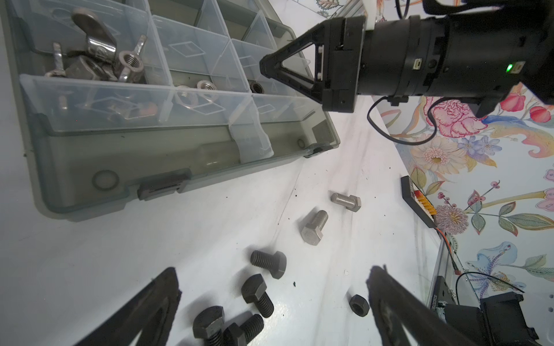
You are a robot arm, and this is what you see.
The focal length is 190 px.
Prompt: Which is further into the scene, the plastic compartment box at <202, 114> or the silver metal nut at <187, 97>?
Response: The plastic compartment box

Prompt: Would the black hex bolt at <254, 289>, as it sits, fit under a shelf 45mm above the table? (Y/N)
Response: Y

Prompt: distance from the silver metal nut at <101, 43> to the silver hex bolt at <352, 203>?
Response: 337mm

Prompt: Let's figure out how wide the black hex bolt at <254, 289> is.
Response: 19mm

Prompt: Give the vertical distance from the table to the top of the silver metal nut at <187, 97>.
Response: 60mm

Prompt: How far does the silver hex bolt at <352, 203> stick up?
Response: 24mm

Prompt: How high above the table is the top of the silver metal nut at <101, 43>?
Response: 59mm

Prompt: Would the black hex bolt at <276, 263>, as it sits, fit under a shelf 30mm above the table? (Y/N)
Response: Y

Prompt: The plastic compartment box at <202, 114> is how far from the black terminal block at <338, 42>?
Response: 134mm

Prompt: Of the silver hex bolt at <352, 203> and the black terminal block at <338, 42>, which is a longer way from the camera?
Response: The silver hex bolt

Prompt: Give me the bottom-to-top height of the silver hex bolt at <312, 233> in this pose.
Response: 24mm

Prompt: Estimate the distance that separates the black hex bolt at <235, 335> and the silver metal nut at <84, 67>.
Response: 213mm

